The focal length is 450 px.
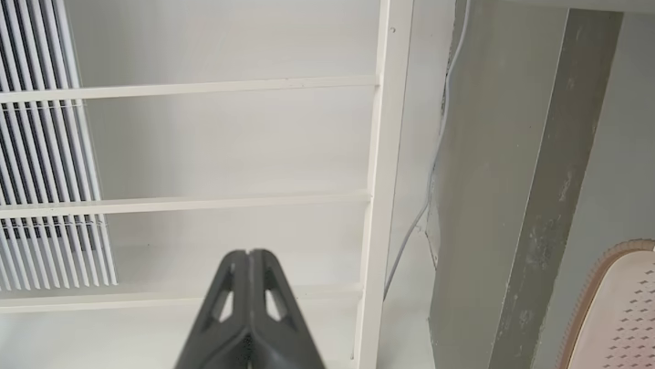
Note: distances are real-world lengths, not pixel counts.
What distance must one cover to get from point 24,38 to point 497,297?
0.885 metres

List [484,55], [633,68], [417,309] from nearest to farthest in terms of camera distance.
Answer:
[633,68], [484,55], [417,309]

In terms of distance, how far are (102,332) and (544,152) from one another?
0.899 m

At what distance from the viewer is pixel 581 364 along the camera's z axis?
521mm

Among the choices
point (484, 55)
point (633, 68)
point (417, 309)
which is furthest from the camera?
point (417, 309)

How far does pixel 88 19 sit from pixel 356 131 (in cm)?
60.7

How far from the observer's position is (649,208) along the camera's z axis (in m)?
0.596

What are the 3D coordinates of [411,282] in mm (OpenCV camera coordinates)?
(197, 232, 1093)

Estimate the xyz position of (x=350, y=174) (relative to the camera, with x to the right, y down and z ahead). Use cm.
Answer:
(5.2, -2.1, 106.6)

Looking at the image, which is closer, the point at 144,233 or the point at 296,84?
the point at 296,84

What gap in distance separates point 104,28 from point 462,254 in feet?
2.722

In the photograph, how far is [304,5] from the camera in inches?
36.78

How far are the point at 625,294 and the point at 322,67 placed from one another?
677 millimetres

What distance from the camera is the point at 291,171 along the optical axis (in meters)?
1.037

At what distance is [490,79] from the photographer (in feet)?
2.652

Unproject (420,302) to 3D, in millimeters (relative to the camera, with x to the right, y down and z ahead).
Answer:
(213, 275, 1076)

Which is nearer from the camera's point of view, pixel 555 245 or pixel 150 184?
pixel 555 245

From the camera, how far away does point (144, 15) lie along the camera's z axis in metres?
0.868

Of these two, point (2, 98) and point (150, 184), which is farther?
point (150, 184)

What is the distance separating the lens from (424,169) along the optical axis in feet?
3.523

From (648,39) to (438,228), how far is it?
523 millimetres

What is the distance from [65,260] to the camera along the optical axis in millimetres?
822

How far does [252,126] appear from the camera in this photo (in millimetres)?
985
